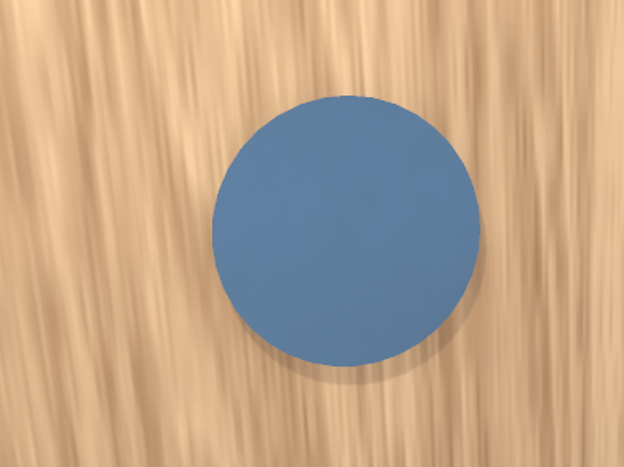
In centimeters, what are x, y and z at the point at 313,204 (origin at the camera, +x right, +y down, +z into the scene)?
(0.1, -1.0, 22.8)

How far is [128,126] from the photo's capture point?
8.72 inches

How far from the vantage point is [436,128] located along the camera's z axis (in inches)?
9.24

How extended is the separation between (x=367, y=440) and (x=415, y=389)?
0.028 metres

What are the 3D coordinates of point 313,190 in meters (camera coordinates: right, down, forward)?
(0.001, -0.015, 0.227)

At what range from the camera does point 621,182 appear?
9.70 inches

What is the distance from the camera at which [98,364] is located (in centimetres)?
22.9

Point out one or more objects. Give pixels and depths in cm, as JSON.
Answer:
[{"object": "coaster", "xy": [345, 230], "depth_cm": 23.0}]

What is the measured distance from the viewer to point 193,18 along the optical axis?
220mm

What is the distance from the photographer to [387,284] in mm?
235

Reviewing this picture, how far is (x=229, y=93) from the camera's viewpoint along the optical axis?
224mm

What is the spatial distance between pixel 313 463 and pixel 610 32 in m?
0.205

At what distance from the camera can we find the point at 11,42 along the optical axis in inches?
8.45
